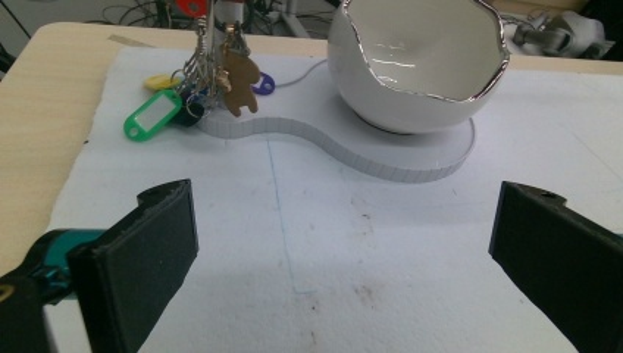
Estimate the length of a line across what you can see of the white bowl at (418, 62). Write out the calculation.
Real size ~ 12.5 cm
Opposite edges: (329, 66), (506, 66)
Apparent size = 506 - 329 = 177 px
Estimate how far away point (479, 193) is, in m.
0.261
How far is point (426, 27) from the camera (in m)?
0.280
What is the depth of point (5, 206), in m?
0.205
